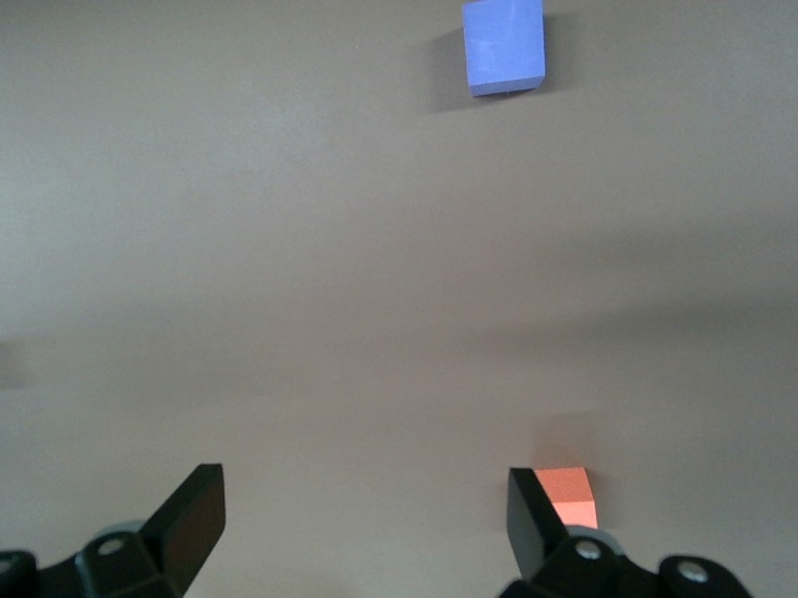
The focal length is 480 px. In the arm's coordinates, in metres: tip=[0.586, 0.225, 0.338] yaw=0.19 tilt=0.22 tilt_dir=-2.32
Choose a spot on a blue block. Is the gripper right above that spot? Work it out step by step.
Blue block: pixel (503, 30)
Where the gripper would land: (447, 278)
Offset right in the image ~ 0.046 m
Offset up in the image ~ 0.210 m
Image right, in the arm's axes = (cos(yaw), sin(yaw)) = (cos(0.19), sin(0.19)) = (0.982, 0.189)
Image up, in the arm's axes = (-sin(yaw), cos(yaw)) = (-0.189, 0.982)
Move = offset right * image right + offset up * image up = 0.046 * (0.982, 0.189) + 0.210 * (-0.189, 0.982) = (0.005, 0.215) m
Target = tip + move = (0.586, 0.225) + (0.005, 0.215) = (0.591, 0.440) m
Distance to move = sqrt(0.005**2 + 0.215**2) = 0.215 m
Lined up (within 0.02 m)? 0.215 >= 0.02, so no
